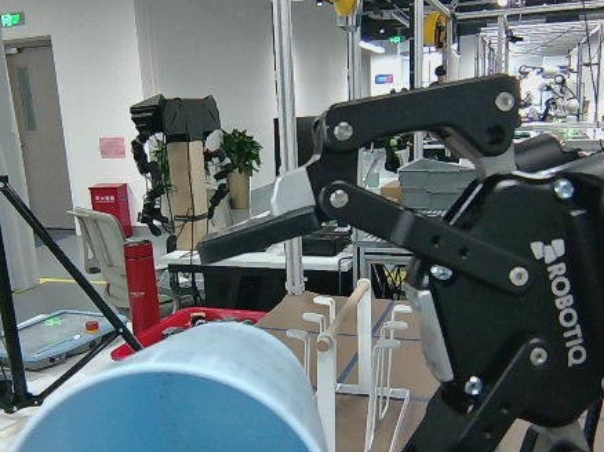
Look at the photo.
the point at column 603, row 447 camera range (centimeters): 78.1
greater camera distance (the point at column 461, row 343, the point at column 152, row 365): point at column 461, row 343
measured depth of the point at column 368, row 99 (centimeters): 19.3
